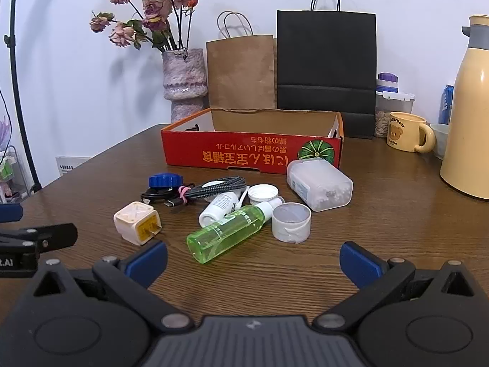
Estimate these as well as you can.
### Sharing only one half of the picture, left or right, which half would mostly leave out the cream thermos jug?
left

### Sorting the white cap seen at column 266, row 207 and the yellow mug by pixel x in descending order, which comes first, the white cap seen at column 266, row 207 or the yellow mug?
the yellow mug

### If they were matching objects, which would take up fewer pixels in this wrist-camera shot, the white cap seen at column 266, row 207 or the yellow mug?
the yellow mug

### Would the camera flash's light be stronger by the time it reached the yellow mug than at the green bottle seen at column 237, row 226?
no

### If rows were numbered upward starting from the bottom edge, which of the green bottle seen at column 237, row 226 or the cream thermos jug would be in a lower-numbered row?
the green bottle

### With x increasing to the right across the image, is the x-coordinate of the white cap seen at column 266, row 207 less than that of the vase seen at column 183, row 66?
no

